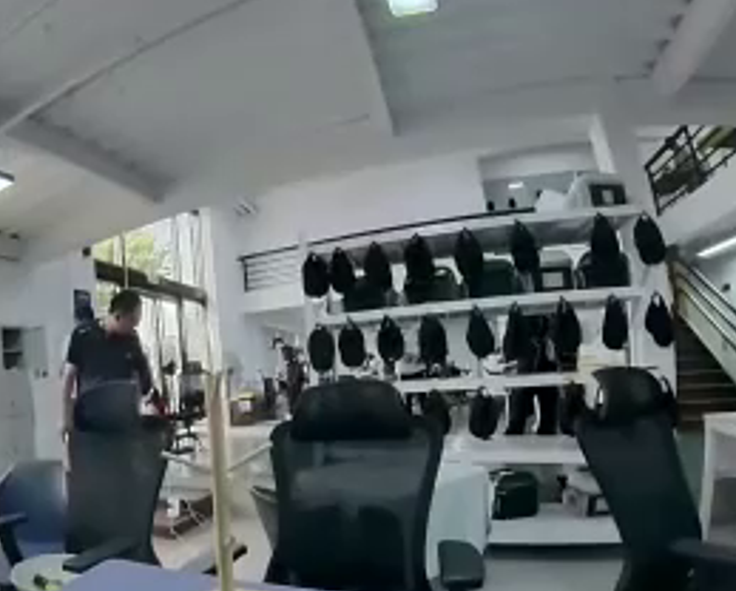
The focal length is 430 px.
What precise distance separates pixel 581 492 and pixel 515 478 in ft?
1.394

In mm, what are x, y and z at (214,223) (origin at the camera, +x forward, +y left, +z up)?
(5377, 1889, 992)

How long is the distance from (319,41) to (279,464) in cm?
222.0

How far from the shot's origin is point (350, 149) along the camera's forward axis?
3288mm

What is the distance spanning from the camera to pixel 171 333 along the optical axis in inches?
189.45

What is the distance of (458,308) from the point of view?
8.070 feet

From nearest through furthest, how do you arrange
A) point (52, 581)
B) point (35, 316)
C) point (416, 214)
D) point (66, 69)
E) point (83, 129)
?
point (52, 581) < point (66, 69) < point (83, 129) < point (35, 316) < point (416, 214)

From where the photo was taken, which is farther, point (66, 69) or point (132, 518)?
point (66, 69)

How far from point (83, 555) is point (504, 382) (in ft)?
7.113

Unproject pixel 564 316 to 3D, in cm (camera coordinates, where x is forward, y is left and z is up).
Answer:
(237.1, -102.9, -8.0)

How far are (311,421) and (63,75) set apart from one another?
7.511ft

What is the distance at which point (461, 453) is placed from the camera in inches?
91.03

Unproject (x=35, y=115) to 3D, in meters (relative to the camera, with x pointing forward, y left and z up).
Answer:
(2.135, 1.899, 1.269)

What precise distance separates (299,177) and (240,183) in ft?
1.562

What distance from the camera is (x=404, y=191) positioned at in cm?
776.7

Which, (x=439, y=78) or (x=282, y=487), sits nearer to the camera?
(x=282, y=487)

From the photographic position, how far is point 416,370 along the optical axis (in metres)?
2.558

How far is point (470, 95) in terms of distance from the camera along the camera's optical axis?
3.128m

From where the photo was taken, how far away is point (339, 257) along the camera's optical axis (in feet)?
8.340

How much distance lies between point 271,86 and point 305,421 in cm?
221.4

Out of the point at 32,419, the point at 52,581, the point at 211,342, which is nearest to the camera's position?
the point at 52,581

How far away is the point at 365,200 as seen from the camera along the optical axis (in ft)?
24.598

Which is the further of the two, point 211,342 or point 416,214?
point 416,214
